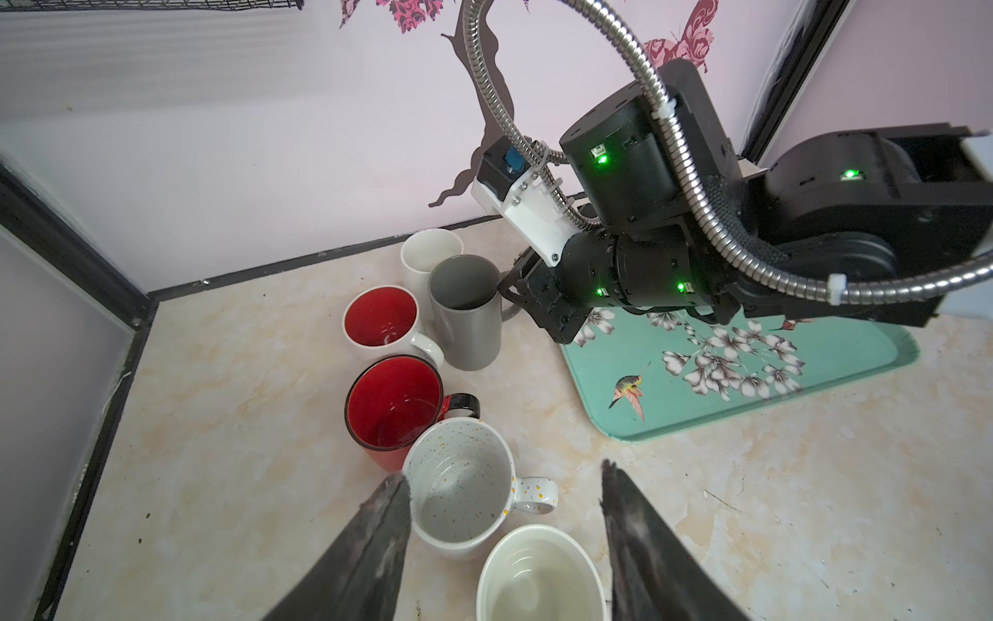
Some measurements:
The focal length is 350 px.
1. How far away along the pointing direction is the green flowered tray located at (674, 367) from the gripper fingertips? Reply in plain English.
The green flowered tray located at (674, 367) is 29.0 cm ahead.
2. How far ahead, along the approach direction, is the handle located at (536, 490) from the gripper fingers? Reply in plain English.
I'd say 11.8 cm.
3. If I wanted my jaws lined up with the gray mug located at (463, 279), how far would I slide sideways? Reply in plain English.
Around 4.4 cm left.
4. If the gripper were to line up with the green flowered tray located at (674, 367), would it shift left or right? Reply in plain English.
For the green flowered tray located at (674, 367), it's right.
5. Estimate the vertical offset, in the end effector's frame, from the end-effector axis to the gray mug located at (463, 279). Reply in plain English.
For the arm to point straight at the gray mug located at (463, 279), its up/down shift in the end effector's frame is 7.7 cm down.
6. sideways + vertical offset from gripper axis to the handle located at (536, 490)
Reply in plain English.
The in-plane displacement from the gripper axis to the handle located at (536, 490) amounts to 2.7 cm right and 16.2 cm down.
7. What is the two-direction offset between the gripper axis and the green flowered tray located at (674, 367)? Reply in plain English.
To line the gripper up with the green flowered tray located at (674, 367) in its own frame, it should move 21.7 cm right and 18.2 cm down.
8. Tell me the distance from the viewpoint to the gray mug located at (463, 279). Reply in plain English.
Around 40.7 cm.
